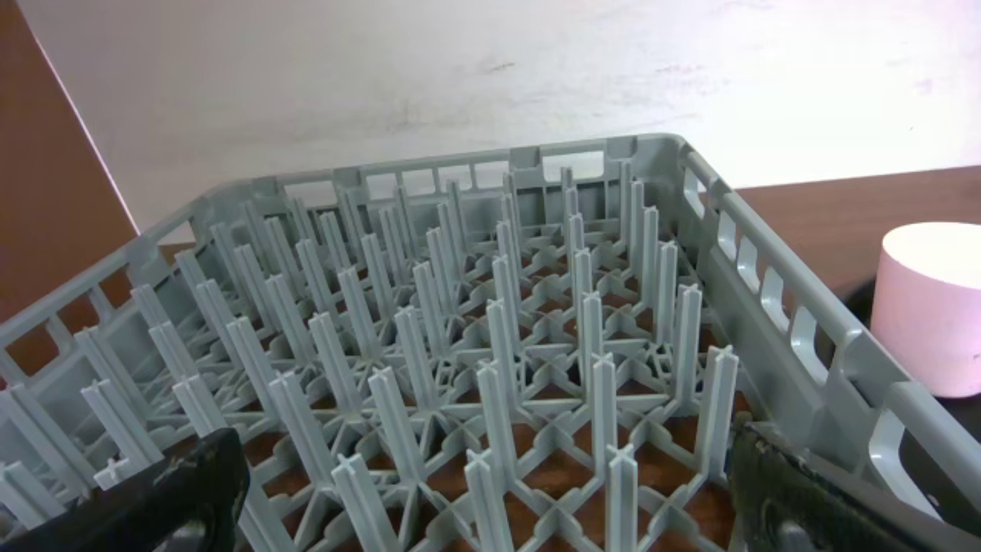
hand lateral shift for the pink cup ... Right: 23.3 cm.
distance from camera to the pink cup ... 26.2 cm.
